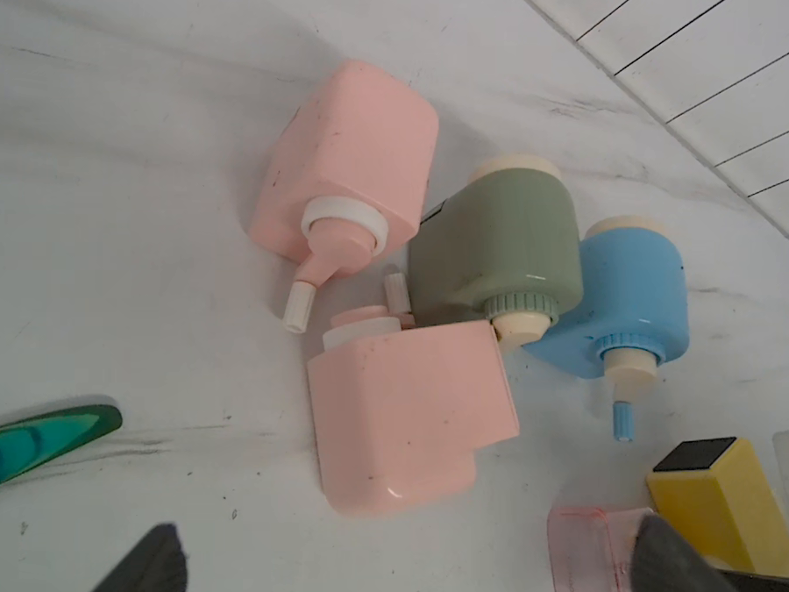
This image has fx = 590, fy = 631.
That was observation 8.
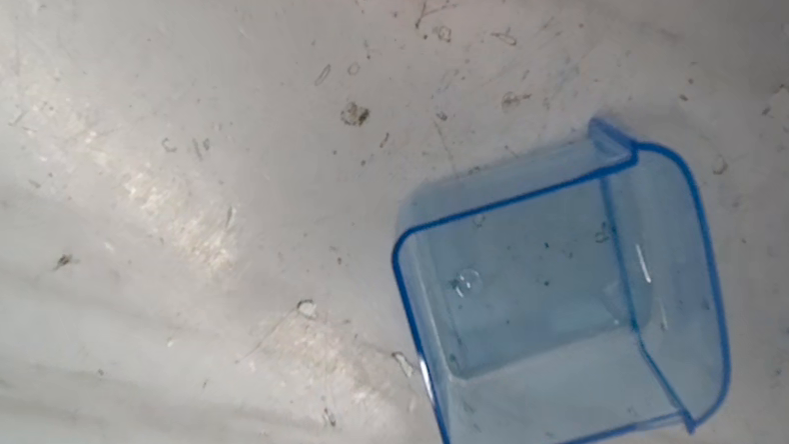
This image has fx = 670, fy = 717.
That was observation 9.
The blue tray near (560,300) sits 15.5 cm from the camera.
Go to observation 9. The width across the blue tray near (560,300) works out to 7.3 cm.
